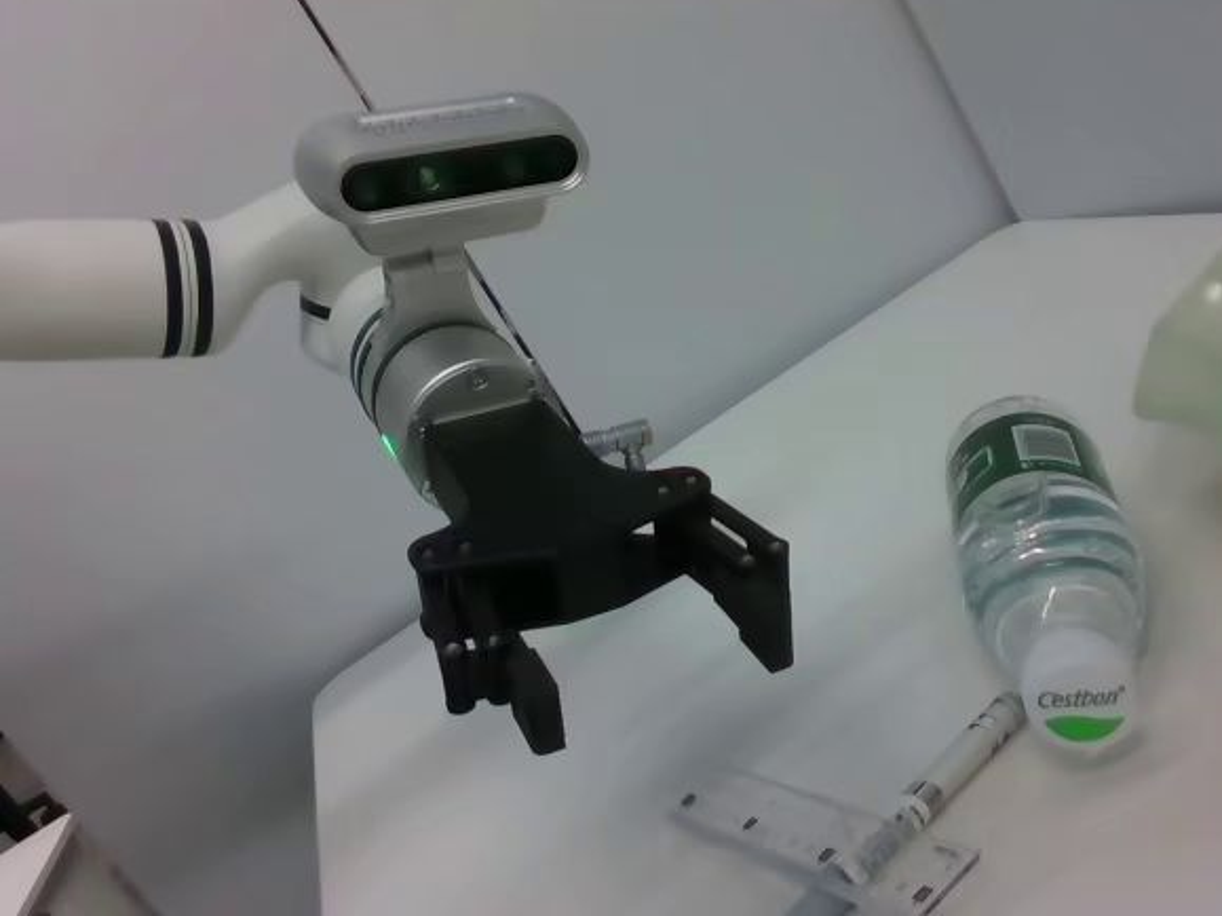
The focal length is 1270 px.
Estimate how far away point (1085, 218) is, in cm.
85.5
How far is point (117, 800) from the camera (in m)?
0.800
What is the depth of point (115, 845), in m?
0.803
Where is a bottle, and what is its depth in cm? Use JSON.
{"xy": [1045, 547], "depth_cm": 41.1}
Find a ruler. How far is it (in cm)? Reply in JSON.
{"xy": [813, 841], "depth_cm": 40.7}
